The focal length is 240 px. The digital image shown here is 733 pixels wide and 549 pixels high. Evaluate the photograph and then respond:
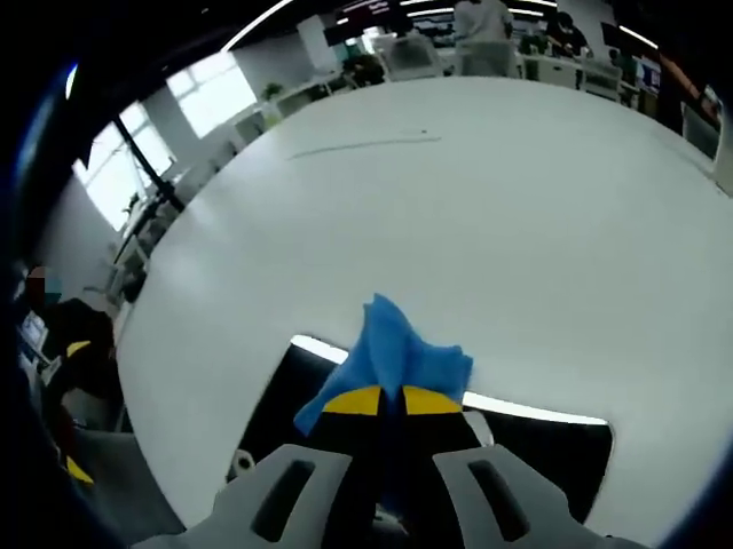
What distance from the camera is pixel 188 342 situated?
0.696ft

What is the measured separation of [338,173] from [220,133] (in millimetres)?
5121

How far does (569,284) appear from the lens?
0.134m

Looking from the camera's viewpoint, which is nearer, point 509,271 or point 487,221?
point 509,271

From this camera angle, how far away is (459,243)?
7.15 inches

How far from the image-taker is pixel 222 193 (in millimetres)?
456

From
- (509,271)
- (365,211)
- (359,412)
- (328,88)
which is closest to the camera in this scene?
(359,412)

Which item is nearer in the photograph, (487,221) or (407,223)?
(487,221)

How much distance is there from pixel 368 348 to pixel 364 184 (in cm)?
20.6

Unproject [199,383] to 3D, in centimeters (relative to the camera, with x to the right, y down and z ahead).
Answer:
(-17.9, 10.4, 17.5)

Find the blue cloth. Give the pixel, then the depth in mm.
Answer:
[395,349], 118 mm

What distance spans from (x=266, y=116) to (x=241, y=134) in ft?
3.098

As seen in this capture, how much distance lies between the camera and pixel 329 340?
166mm

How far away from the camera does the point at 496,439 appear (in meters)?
0.097

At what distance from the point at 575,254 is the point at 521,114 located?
33.1cm

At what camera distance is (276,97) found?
2817 mm

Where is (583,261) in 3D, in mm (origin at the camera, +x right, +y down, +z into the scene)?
(158, -14, 138)

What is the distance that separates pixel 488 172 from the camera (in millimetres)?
223
